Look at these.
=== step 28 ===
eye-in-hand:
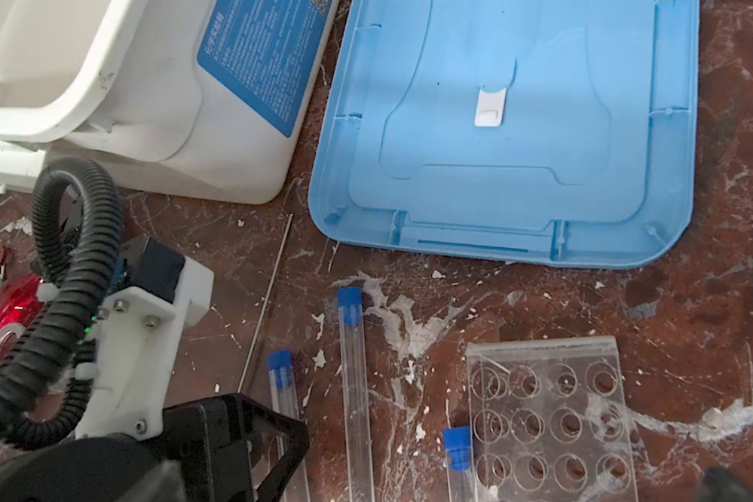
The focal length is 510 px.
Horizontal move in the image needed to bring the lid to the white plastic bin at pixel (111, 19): left.
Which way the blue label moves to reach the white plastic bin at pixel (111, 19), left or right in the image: left.
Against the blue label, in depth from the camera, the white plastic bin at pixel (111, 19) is closer.
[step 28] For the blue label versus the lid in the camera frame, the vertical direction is up.
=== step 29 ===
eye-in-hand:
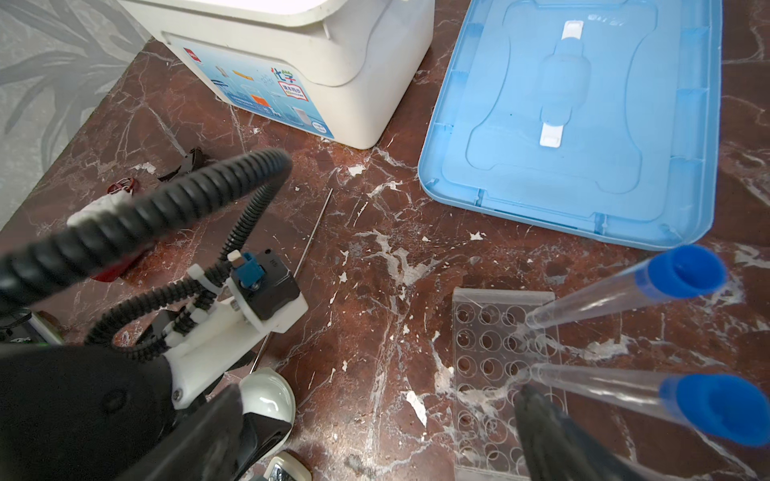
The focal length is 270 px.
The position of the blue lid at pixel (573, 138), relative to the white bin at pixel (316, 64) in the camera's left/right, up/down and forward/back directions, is 24.9 centimeters to the right, 3.3 centimeters down and 5.9 centimeters forward.
